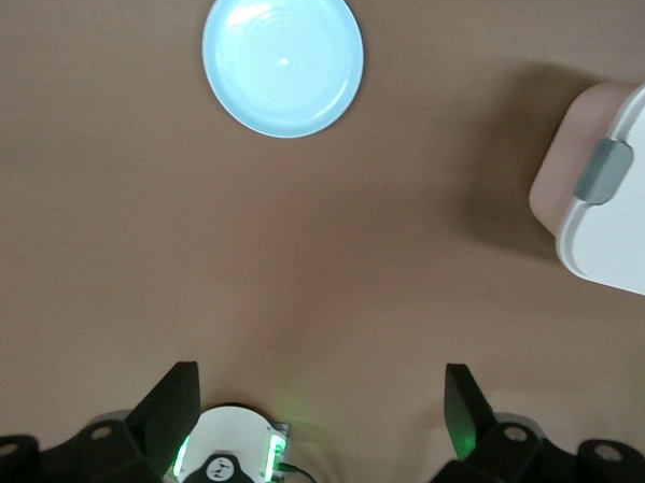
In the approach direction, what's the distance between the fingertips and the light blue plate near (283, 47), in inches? approximately 14 in
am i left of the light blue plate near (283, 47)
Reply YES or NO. NO
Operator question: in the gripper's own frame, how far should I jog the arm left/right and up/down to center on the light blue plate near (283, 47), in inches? 3 in to the left, 10 in up
